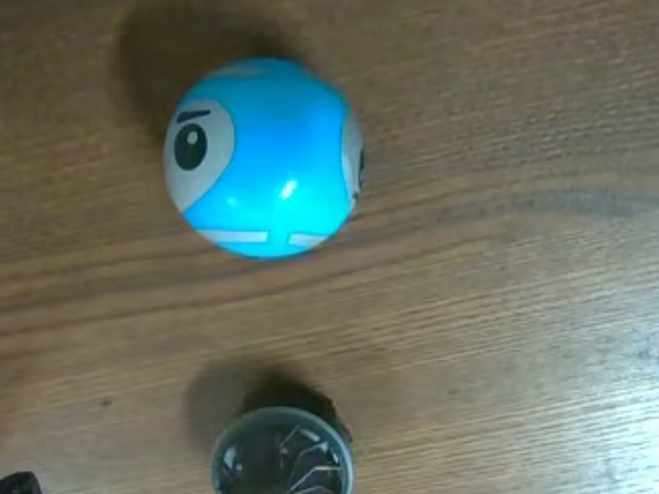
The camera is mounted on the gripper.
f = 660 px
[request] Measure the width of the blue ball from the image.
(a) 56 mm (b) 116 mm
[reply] a
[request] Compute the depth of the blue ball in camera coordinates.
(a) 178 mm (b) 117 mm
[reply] a
